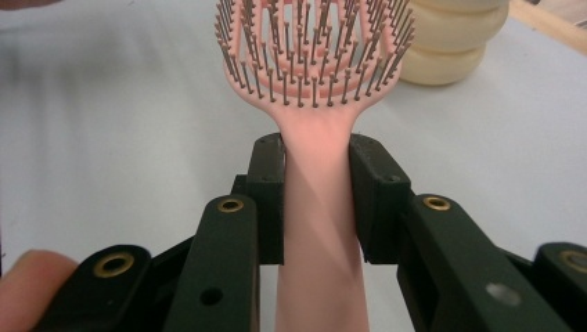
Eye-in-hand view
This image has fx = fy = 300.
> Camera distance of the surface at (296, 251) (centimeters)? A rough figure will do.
9
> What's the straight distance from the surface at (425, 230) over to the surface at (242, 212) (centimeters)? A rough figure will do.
4
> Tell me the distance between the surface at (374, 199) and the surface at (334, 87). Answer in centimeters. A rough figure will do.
4
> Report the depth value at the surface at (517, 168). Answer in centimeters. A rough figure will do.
22
